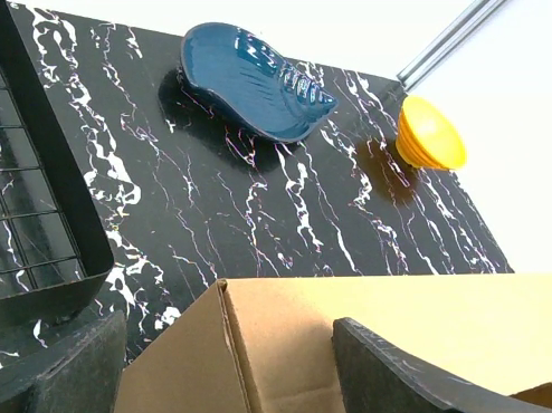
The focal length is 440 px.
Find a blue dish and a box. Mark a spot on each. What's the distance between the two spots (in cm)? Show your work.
Blue dish: at (230, 66), depth ≈ 48.7 cm
Box: at (228, 403), depth ≈ 13.6 cm
Difference across the image ≈ 27.1 cm
Depth difference = 48.7 - 13.6 = 35.1 cm
Total distance = sqrt(difference across the image^2 + depth difference^2) = sqrt(27.1^2 + 35.1^2) = 44.3 cm
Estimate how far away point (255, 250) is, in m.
0.403
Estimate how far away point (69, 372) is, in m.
0.097
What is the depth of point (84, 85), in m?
0.385
